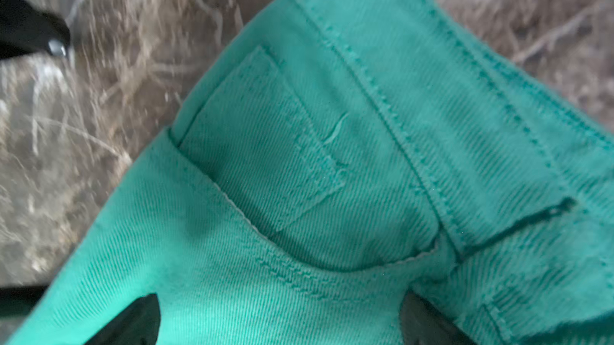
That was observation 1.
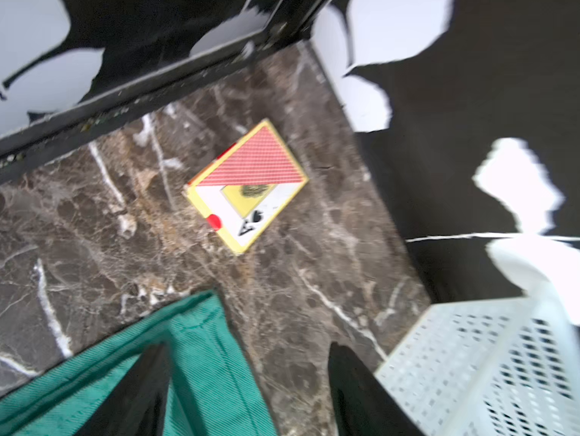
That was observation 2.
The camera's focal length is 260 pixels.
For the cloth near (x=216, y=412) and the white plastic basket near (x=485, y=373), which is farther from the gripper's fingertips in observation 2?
the white plastic basket
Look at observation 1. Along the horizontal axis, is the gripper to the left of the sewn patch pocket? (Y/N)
N
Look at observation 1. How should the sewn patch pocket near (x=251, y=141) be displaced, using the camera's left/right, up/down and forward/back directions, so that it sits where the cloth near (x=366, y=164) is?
43 millimeters to the right, 9 millimeters down, 13 millimeters back
